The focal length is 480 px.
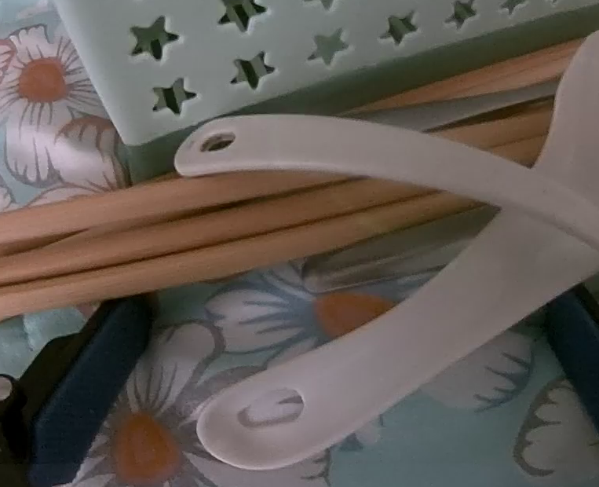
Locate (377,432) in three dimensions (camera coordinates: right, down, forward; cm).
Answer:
(1.4, 3.7, 8.9)

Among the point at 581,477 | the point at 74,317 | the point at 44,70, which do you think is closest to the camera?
the point at 581,477

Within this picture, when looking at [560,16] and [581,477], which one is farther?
[560,16]

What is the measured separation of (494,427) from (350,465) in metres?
0.03

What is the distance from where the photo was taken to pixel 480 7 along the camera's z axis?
0.10 metres

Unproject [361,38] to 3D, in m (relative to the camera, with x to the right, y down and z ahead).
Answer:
(0.013, -0.045, 0.100)

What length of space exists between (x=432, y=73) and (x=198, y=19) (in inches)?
2.55

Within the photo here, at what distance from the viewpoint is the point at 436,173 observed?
0.252 feet

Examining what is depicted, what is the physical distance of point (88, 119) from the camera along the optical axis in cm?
12.7

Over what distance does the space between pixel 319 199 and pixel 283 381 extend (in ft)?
0.13

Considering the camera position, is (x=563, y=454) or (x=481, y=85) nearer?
(x=563, y=454)

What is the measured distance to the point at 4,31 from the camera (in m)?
0.15

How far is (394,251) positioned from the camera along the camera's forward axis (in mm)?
108

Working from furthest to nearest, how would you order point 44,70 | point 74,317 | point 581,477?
point 44,70 > point 74,317 > point 581,477

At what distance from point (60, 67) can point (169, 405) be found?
10.9 cm

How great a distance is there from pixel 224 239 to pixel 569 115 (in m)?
0.08

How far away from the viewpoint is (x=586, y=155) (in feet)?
0.30

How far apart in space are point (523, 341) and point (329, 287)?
0.04m

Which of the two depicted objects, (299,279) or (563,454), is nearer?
(563,454)

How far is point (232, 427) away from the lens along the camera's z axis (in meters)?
0.09

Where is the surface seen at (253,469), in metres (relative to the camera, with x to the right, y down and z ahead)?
(-0.009, 0.043, 0.085)

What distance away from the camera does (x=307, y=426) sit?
86 mm

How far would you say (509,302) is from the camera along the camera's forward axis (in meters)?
0.09
